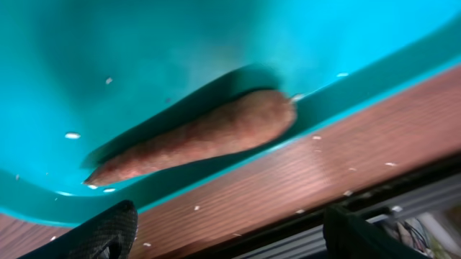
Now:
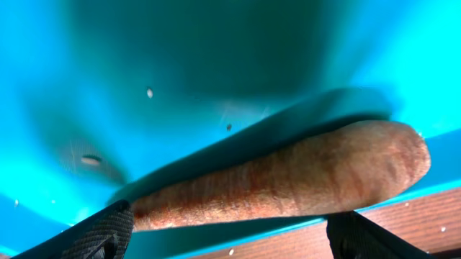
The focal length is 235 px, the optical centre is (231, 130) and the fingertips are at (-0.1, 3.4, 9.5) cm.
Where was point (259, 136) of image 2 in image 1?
[191, 105]
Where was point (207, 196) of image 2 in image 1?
[158, 147]
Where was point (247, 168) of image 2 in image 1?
[183, 127]
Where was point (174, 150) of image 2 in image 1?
[129, 118]
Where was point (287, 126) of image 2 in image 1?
[209, 97]
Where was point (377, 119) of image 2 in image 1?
[267, 89]
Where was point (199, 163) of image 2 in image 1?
[152, 128]
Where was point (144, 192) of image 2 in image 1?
[112, 152]
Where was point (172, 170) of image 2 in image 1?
[132, 135]
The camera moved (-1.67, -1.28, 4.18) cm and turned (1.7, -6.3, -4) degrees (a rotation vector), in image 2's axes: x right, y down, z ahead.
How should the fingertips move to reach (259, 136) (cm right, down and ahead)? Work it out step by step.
Same point in image 1: (191, 105)
Lens distortion: small
Without the rotation = (191, 105) rotated by (-1.7, 6.3, 4) degrees = (219, 110)
Disparity in x = 219 − 259 = -40 px
Pixels from centre = 219 − 231 = -12 px
Depth = (focal length × move right − pixels from centre × move ahead) ÷ disparity = (235 × (-1.67) − (-12) × 4.18) ÷ (-40) = (-392.45 − (-50.16)) ÷ (-40) = -342.29 ÷ (-40) = 8.6 cm
Right of the camera = (x − centre x) × depth ÷ focal length = (259 − 231) × 8.6 ÷ 235 = 1.0 cm
Down from the camera = (y − centre y) × depth ÷ focal length = (136 − 130) × 8.6 ÷ 235 = 0.2 cm
From the fingertips = (right, down, depth) − fingertips = (1.0, 0.2, 8.6) − (-0.1, 3.4, 9.5) = (1.1, -3.2, -0.9) cm
Between the fingers? no
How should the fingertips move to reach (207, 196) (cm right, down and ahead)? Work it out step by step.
Same point in image 1: (158, 147)
Lens distortion: small
Without the rotation = (158, 147) rotated by (-1.7, 6.3, 4) degrees = (184, 149)
Disparity in y = 149 − 196 = -47 px
Pixels from centre = 149 − 130 = 19 px
Depth = (focal length × move down − pixels from centre × move ahead) ÷ disparity = (235 × (-1.28) − 19 × 4.18) ÷ (-47) = (-300.8 − 79.42) ÷ (-47) = -380.22 ÷ (-47) = 8.1 cm
Right of the camera = (x − centre x) × depth ÷ focal length = (207 − 231) × 8.1 ÷ 235 = -0.8 cm
Down from the camera = (y − centre y) × depth ÷ focal length = (196 − 130) × 8.1 ÷ 235 = 2.3 cm
From the fingertips = (right, down, depth) − fingertips = (-0.8, 2.3, 8.1) − (-0.1, 3.4, 9.5) = (-0.7, -1.1, -1.4) cm
Between the fingers? maybe
